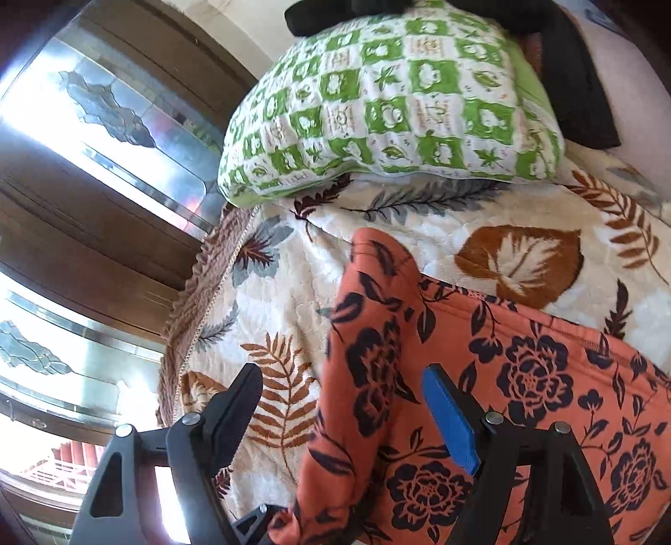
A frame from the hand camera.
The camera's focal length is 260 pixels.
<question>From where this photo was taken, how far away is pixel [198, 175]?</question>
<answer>27.6 in.</answer>
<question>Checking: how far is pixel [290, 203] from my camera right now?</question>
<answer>14.9 in.</answer>
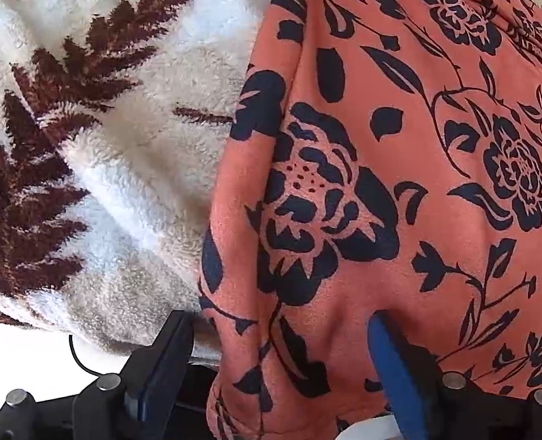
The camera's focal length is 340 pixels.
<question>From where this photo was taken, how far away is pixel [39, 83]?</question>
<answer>3.6 in.</answer>
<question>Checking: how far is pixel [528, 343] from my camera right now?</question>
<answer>5.8 in.</answer>
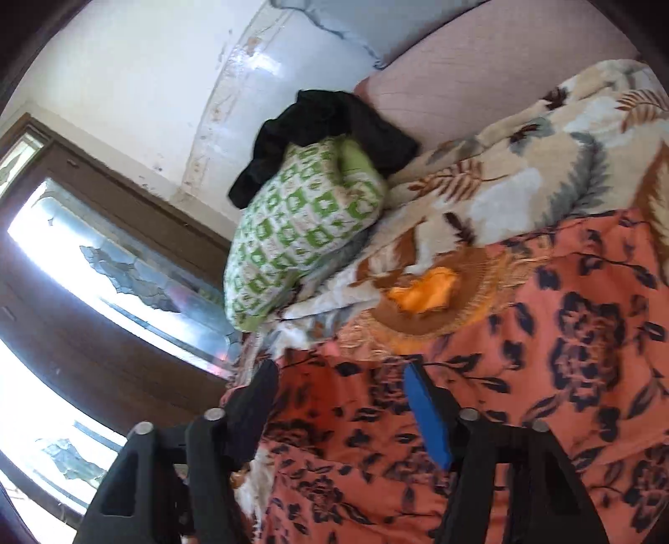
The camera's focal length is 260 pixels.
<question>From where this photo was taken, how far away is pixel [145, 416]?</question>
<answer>27.4 in.</answer>
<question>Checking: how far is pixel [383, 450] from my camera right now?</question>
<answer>8.1 in.</answer>
